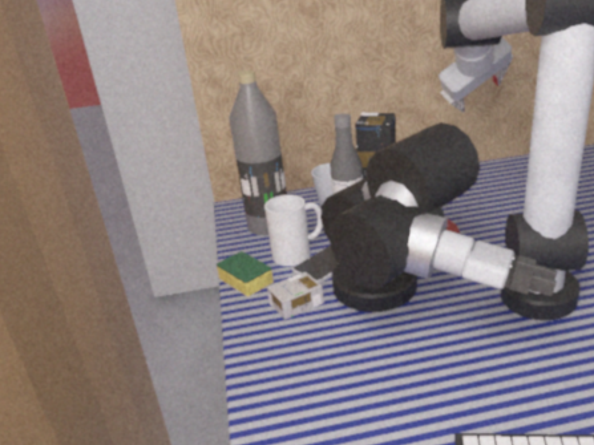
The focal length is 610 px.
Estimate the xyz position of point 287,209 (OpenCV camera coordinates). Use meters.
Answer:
(-0.016, -0.025, 1.134)

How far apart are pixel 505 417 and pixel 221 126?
3.402 ft

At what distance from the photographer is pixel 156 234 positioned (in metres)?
2.604

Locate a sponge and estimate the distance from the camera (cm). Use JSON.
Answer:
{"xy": [245, 272], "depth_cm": 104.8}

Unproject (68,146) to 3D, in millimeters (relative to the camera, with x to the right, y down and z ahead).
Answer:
(-427, -142, 1196)

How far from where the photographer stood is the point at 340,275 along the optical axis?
1004 millimetres

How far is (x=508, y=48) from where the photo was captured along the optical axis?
1.191m

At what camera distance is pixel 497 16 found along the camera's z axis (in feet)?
2.891

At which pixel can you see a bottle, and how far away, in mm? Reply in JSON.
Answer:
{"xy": [257, 152], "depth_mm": 1138}

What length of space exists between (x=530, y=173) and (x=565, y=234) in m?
0.105

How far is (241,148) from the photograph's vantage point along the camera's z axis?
1.143 m

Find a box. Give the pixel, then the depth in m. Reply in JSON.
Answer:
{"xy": [295, 295], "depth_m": 0.969}

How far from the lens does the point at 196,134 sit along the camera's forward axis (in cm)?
243.1

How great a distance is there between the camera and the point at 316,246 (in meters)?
1.163

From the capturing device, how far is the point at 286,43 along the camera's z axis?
147.5 centimetres

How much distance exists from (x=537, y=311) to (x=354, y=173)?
413 millimetres
